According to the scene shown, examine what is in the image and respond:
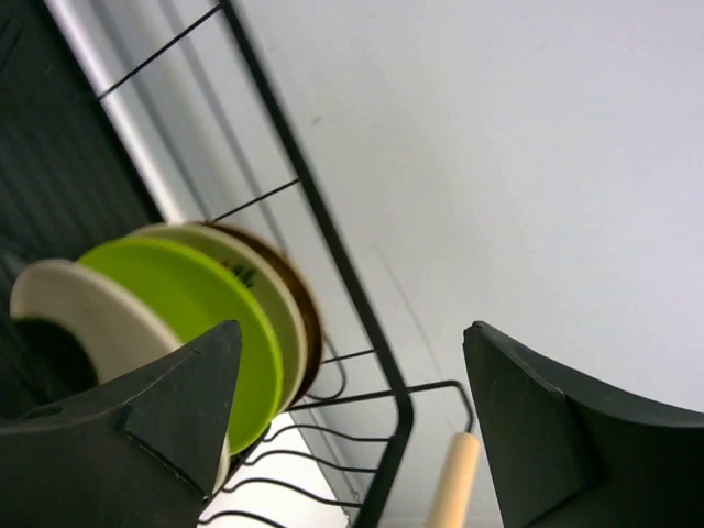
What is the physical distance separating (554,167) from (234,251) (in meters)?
0.27

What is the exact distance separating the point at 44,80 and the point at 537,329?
0.46m

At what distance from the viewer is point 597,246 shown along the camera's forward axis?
369mm

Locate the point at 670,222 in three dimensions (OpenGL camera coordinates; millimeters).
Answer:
(248, 37, -342)

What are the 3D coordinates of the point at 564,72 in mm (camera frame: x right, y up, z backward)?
(157, 152, -329)

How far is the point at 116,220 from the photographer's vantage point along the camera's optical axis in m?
0.33

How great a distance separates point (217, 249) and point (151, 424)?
18.3 centimetres

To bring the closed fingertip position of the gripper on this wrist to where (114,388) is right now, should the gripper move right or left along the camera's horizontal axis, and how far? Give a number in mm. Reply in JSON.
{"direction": "left", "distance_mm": 48}

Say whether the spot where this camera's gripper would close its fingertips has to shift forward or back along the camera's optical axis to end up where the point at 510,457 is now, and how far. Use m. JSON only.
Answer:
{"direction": "back", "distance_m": 0.042}

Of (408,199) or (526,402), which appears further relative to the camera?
(408,199)

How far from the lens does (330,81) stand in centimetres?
39.7

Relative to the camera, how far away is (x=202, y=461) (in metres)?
0.11

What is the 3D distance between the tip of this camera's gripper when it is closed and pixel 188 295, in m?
0.12

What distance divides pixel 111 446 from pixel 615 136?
379mm

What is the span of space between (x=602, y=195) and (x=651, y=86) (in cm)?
8.4

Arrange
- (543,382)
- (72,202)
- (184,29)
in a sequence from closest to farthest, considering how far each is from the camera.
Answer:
(543,382) → (72,202) → (184,29)

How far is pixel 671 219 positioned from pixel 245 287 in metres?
0.33

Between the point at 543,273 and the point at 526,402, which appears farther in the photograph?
the point at 543,273

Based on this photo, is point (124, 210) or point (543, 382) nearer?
point (543, 382)

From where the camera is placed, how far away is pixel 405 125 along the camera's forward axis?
389mm

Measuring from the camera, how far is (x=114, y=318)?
0.21m

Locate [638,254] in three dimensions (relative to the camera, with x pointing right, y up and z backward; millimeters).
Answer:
(234, 12, -359)

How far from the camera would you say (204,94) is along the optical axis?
0.44 m

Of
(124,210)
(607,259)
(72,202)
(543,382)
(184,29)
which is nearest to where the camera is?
(543,382)

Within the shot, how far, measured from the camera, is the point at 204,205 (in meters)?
0.46

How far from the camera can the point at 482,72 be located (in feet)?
1.15

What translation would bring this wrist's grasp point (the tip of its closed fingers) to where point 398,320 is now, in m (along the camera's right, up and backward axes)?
(0.045, -0.034, -0.321)
